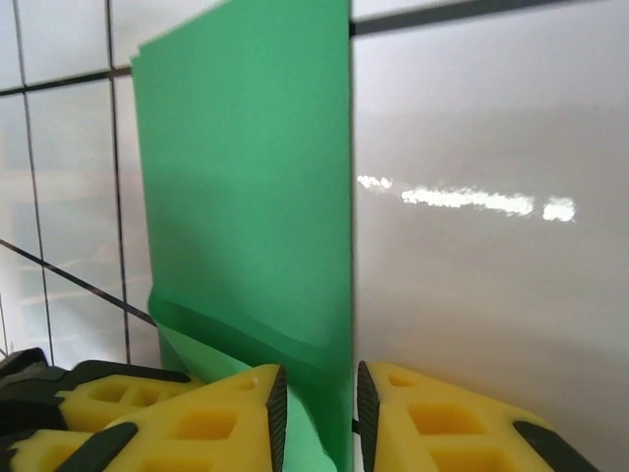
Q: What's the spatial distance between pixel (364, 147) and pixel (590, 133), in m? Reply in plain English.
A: ~0.044 m
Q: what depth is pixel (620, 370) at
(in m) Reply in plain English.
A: Its depth is about 0.067 m.
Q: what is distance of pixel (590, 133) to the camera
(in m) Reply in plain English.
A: It's about 0.065 m away.
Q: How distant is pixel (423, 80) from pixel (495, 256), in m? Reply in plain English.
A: It's about 0.039 m.
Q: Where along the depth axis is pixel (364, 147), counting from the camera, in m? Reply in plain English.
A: I'd estimate 0.092 m.
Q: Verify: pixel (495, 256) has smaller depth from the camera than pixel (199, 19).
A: Yes
